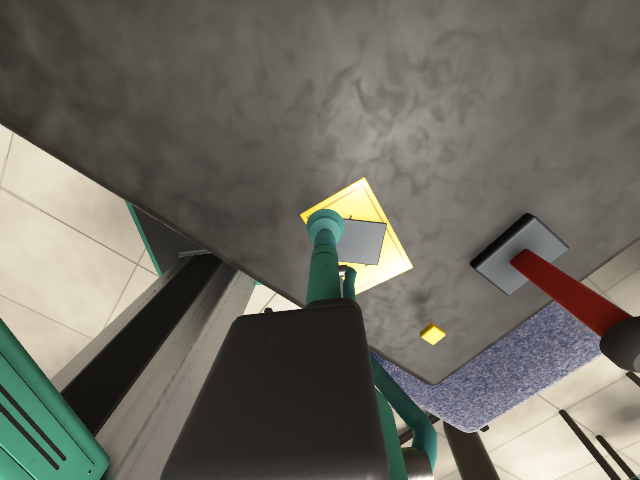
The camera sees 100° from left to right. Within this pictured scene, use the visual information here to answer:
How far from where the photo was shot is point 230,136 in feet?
0.982

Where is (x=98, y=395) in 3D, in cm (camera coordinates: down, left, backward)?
(25.1, 35.7, -43.6)

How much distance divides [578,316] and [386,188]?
0.699 feet

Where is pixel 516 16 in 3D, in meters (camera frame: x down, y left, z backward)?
(-0.207, -0.182, -0.250)

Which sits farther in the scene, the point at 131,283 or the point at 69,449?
the point at 131,283

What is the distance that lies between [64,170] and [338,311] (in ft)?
4.869

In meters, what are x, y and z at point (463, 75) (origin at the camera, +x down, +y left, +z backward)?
(-0.164, -0.143, -0.270)

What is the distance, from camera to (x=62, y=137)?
30.5 cm

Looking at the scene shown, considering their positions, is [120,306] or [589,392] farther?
[589,392]

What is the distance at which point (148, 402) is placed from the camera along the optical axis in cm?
41.1

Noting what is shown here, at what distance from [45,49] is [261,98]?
218 millimetres

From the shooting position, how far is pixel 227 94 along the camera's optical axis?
0.926ft

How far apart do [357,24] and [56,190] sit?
1423 millimetres

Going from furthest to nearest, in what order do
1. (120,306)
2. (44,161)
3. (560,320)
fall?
(120,306), (44,161), (560,320)

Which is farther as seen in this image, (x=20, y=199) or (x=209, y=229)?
(x=20, y=199)

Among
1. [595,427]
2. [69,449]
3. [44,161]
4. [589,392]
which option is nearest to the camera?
[69,449]

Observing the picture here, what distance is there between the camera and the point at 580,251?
0.345 metres

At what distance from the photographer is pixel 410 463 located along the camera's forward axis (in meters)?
0.066

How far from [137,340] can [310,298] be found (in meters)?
0.582

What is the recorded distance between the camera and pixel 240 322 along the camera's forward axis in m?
0.063

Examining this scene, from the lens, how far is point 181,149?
1.005ft

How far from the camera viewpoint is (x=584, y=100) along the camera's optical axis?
0.905 feet

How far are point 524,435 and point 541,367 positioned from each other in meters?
1.498
